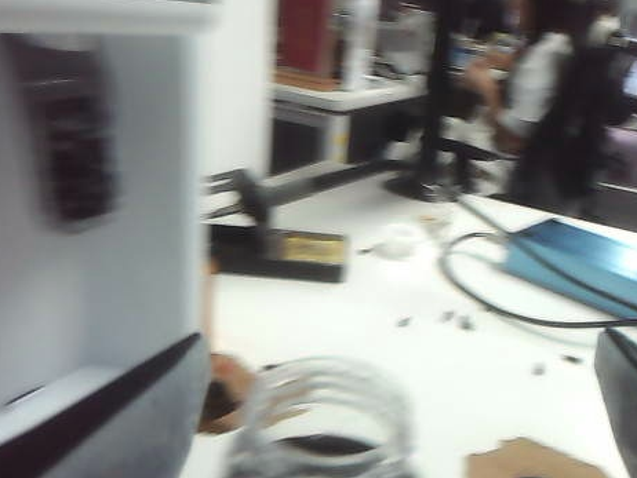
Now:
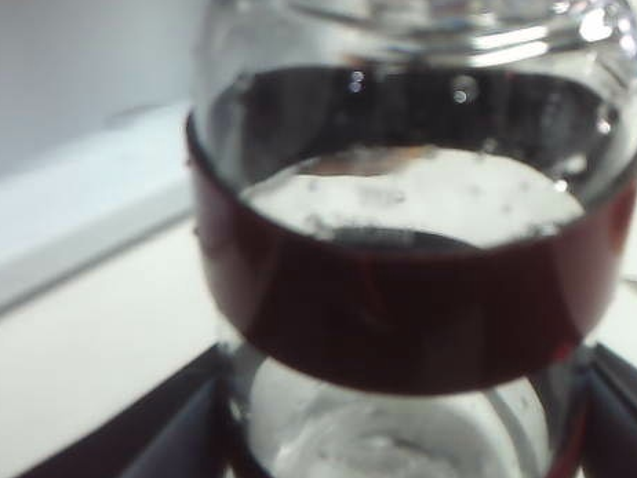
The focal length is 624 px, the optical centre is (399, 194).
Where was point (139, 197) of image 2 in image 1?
hidden
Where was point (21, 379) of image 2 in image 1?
out of view
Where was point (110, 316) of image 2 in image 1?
out of view
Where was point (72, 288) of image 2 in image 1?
out of view
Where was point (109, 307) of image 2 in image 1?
out of view
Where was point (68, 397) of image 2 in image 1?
out of view
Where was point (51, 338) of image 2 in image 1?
out of view
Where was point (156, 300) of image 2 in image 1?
out of view
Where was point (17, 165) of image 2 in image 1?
out of view
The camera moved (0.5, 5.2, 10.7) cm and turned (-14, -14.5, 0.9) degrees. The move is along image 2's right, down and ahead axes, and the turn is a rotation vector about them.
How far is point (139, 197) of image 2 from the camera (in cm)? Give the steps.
In image 1: hidden, so can't triangulate
Depth ≈ 23.2 cm
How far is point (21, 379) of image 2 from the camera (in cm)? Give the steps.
In image 1: out of view, so can't triangulate
Depth ≈ 18.6 cm
